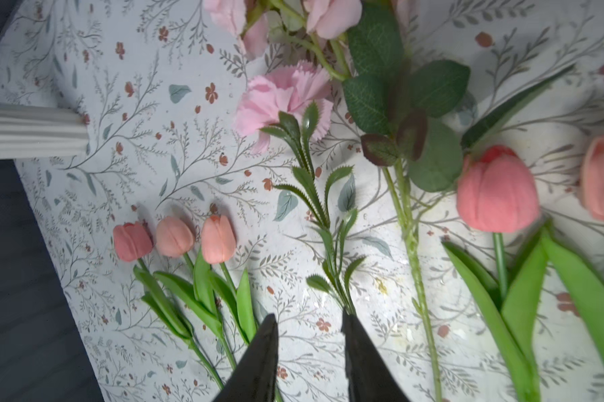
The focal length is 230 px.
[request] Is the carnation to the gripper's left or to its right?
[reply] left
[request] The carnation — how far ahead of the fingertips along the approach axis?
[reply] 8.6 centimeters
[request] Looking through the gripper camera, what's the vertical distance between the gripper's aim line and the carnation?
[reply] 7.7 centimeters up
